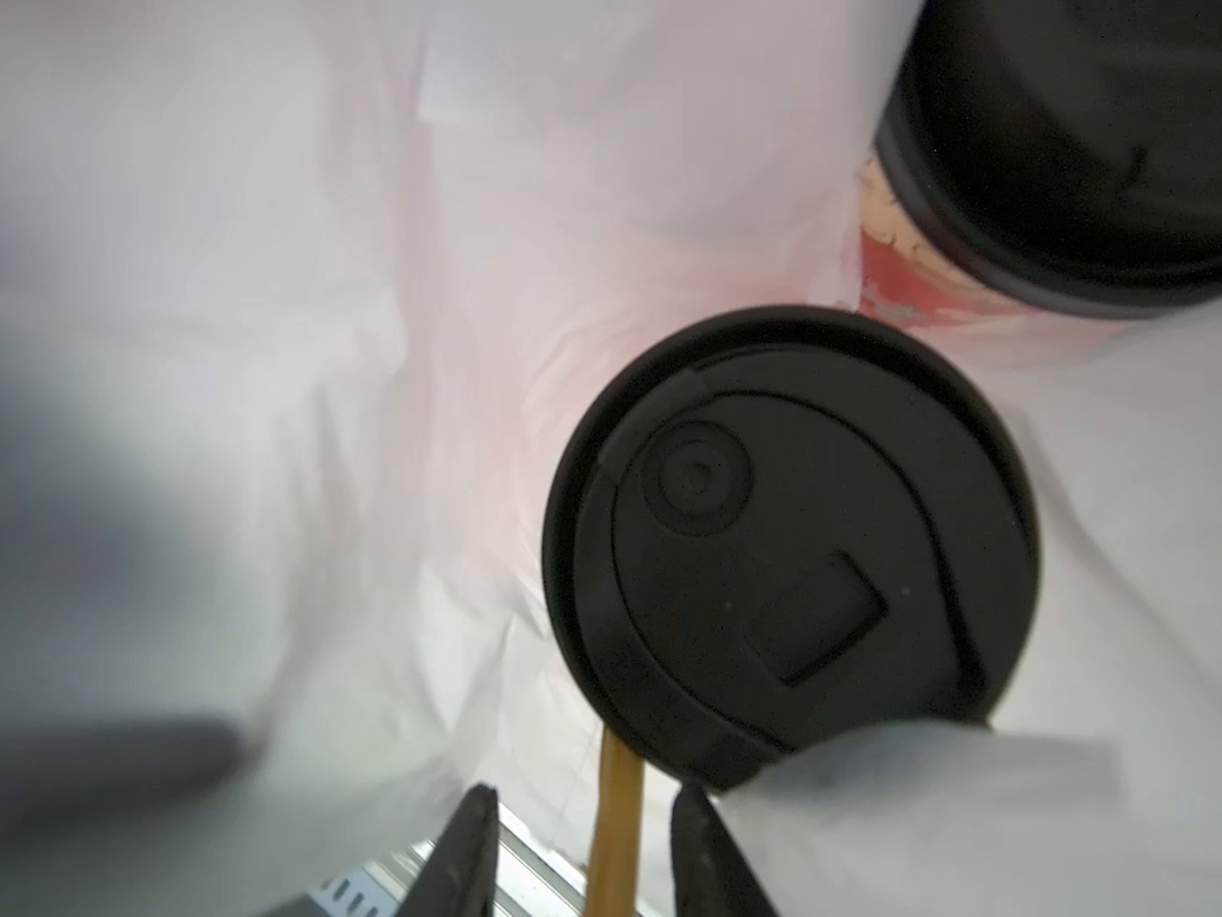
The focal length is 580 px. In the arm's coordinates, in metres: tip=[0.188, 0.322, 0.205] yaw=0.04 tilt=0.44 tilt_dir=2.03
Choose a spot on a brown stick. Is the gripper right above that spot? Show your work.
Brown stick: at (609, 890)
Going straight down, the gripper lands at: (597, 777)
Gap right in the image ≈ 0.005 m
Gap up in the image ≈ -0.011 m
Image right, in the arm's axes = (cos(yaw), sin(yaw)) = (cos(0.04), sin(0.04)) = (0.999, 0.040)
Image up, in the arm's axes = (-sin(yaw), cos(yaw)) = (-0.040, 0.999)
Move = gap right × image right + gap up × image up = 0.005 × (0.999, 0.040) + (-0.011) × (-0.040, 0.999) = (0.005, -0.011) m
Goal = tip + move = (0.188, 0.322) + (0.005, -0.011) = (0.193, 0.311) m
Length of the move = √(0.005² + (-0.011)²) = 0.012 m
Lined up (within 0.02 m)? 0.012 < 0.02, so yes
